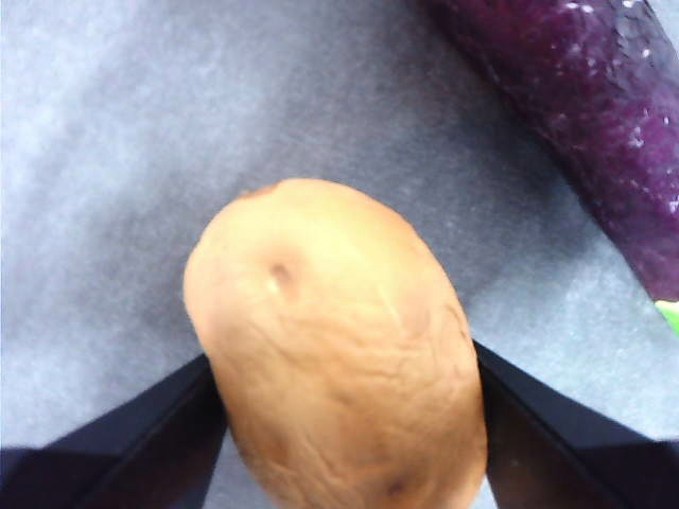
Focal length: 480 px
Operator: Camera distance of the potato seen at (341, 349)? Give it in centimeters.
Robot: 8.4cm.
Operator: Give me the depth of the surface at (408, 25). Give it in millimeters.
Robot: 148mm.
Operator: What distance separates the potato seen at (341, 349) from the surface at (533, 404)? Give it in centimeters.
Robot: 3.9cm.
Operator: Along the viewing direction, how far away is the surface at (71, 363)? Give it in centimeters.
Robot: 13.4cm.
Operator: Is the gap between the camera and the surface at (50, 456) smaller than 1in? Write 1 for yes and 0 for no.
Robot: 0
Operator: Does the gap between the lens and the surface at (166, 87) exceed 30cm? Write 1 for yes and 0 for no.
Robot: 0
